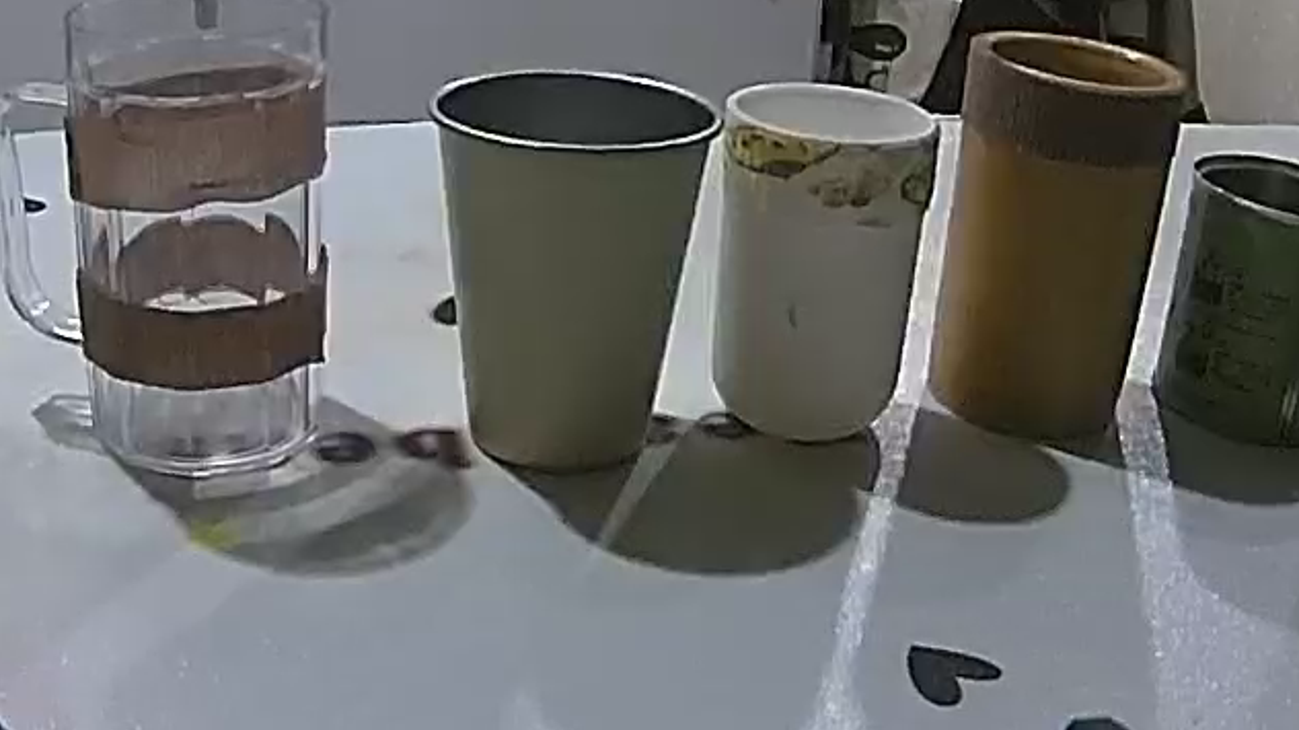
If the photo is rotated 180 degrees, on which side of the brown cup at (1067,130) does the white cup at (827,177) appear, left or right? right
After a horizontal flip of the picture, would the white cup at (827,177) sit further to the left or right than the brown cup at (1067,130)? right
